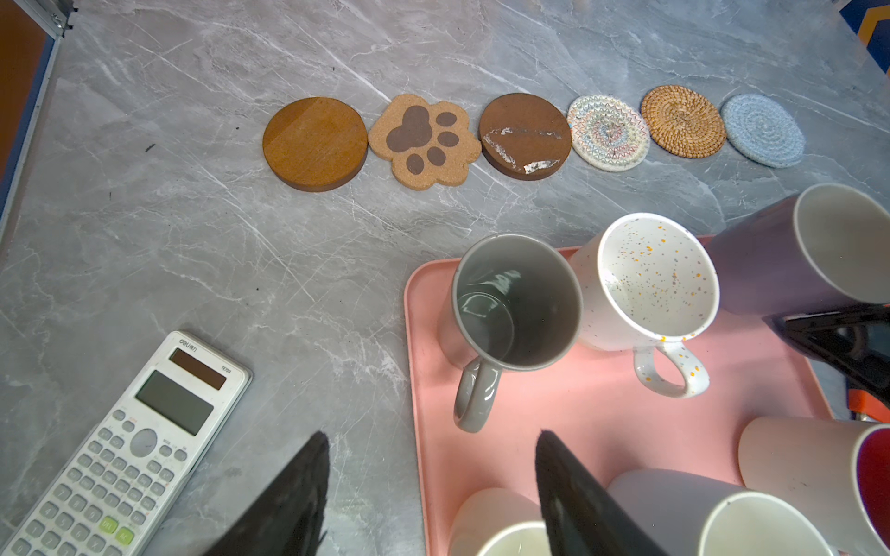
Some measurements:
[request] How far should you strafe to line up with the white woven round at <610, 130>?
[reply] 0.219 m to the right
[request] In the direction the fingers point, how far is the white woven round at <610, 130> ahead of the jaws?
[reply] 0.346 m
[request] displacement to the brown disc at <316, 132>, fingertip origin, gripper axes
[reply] 0.123 m to the left; 0.063 m up; 0.308 m forward
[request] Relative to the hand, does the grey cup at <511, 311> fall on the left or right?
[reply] right
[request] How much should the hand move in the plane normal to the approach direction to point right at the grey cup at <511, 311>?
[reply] 0.075 m to the right; 0.072 m down
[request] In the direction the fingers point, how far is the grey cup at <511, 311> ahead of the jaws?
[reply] 0.181 m
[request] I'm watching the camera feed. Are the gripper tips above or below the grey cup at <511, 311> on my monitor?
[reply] below
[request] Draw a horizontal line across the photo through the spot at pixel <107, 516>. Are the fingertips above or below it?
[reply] above
